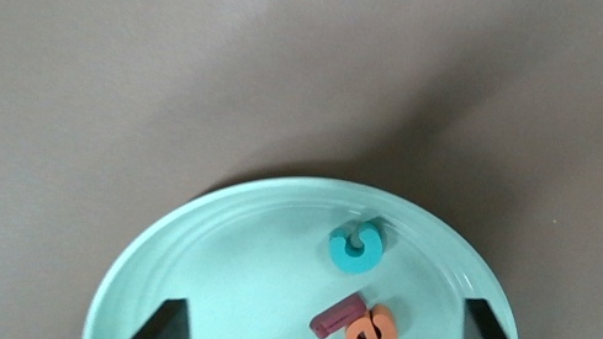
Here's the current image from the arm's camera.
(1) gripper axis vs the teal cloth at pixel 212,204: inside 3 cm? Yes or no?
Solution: teal cloth not found
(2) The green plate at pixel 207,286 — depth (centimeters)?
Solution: 22.1 cm
